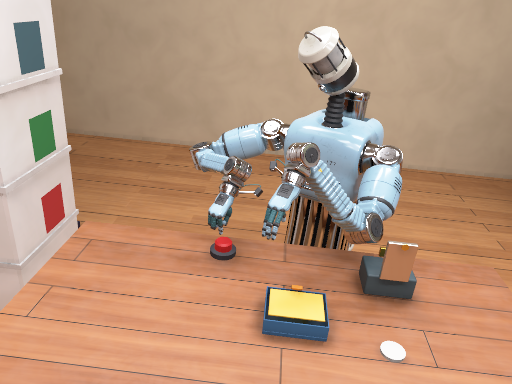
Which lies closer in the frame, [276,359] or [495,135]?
[276,359]

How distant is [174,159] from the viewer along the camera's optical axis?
13.251 ft

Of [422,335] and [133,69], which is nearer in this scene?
[422,335]

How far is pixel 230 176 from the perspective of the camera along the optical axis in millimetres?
1259

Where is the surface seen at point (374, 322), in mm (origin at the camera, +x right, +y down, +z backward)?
(315, 346, -1093)

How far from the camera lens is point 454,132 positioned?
13.588 feet

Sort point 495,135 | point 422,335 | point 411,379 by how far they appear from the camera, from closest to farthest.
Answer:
point 411,379, point 422,335, point 495,135

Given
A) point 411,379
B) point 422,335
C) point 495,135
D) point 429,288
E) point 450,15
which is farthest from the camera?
point 495,135

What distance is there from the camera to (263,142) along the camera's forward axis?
1555mm

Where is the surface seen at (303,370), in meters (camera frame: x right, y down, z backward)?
(0.108, 0.404, -0.933)

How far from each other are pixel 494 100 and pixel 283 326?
12.847 ft

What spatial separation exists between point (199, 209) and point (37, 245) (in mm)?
1376

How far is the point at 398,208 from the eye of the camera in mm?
3452

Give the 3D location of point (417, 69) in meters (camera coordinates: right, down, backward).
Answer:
(1.537, -1.165, -3.919)

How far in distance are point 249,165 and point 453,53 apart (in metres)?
3.373

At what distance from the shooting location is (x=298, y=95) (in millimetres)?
4116

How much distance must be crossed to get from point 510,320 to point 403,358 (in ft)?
1.298

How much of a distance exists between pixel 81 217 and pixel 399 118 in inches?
121.08

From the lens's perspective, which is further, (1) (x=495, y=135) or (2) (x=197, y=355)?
(1) (x=495, y=135)

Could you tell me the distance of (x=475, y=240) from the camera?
3065mm

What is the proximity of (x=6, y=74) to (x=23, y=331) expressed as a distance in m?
1.064

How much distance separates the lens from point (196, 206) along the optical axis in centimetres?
319.4

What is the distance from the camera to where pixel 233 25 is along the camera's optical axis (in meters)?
3.891
